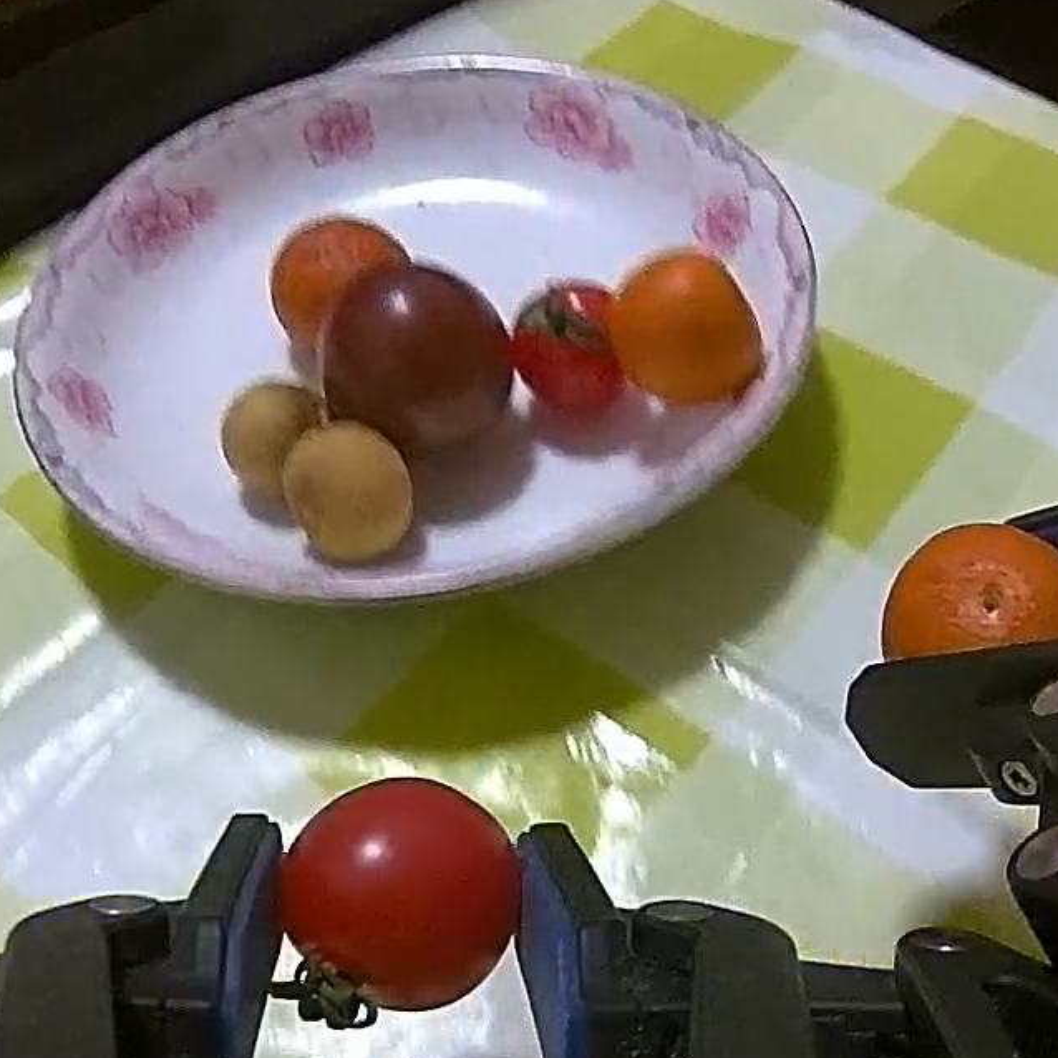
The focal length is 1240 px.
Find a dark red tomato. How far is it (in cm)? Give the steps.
Pixel: (402, 879)
Edges: (306, 824), (502, 954)
Size in pixels = sqrt((502 - 306)**2 + (954 - 824)**2) = 235 px
Real size ~ 2.8 cm
Distance from the camera = focal length * real size / size in pixels = 1240 * 2.8 / 235 = 14.8 cm
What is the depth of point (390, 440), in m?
0.25
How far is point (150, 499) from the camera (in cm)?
25.2
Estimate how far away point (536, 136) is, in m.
0.31
